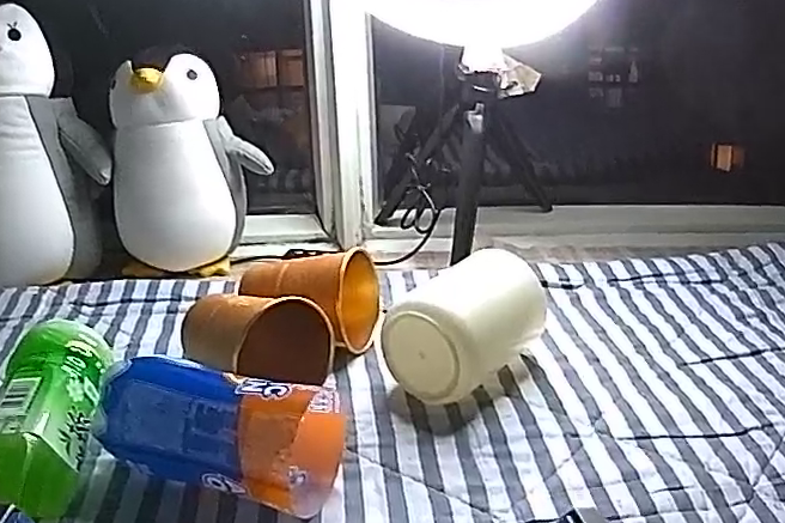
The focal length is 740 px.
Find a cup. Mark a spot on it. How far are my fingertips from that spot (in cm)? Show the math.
Where the fingertips would meet: pixel (296, 514), depth ≈ 12.9 cm
Cup: pixel (269, 339), depth ≈ 45.9 cm
Forward = object depth − fingertip depth = 45.9 − 12.9 = 33.0 cm
Right of the fingertips ≈ -1.4 cm
Down from the fingertips ≈ -1.9 cm
Straight-line distance = √(forward² + right² + down²) = √(33.0² + (-1.4)² + (-1.9)²) = 33.1 cm
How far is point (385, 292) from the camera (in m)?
0.613
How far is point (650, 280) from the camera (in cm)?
59.8
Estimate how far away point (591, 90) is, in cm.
73.4
